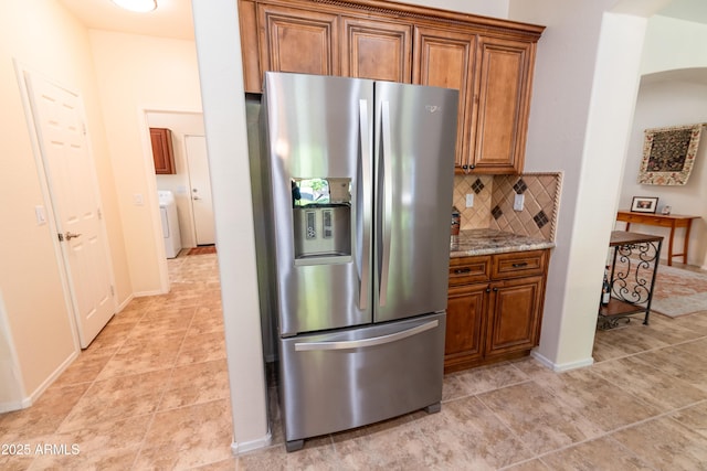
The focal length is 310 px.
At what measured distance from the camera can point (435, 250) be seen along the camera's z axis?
160cm

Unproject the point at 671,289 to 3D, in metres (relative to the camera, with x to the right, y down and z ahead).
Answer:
(3.82, 0.65, 3.73)

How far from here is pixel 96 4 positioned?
2.57 meters

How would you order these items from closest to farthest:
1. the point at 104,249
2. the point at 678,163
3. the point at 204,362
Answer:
the point at 204,362 → the point at 104,249 → the point at 678,163

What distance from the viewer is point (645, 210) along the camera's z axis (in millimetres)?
5109

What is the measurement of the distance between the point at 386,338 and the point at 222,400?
1.20m

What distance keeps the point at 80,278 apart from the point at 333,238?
2.40 metres

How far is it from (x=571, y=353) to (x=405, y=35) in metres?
2.42

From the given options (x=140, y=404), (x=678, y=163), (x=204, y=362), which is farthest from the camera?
(x=678, y=163)

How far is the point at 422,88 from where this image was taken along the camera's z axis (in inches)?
55.2

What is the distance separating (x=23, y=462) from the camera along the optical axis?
1527 mm

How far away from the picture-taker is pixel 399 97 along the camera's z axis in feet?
4.50

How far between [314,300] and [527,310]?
1654mm

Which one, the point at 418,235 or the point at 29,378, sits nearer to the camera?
the point at 418,235

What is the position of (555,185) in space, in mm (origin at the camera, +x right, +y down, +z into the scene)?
(1358, -335, 2086)

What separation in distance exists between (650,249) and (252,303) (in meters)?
6.20

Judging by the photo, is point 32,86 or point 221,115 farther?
point 32,86

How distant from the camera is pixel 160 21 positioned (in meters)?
2.83

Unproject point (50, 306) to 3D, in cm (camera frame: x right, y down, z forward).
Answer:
(-213, 50, 217)

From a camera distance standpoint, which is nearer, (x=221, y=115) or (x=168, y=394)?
(x=221, y=115)

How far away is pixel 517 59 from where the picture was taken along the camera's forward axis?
2109 mm

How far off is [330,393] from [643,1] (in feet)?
8.73

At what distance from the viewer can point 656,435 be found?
1.66m
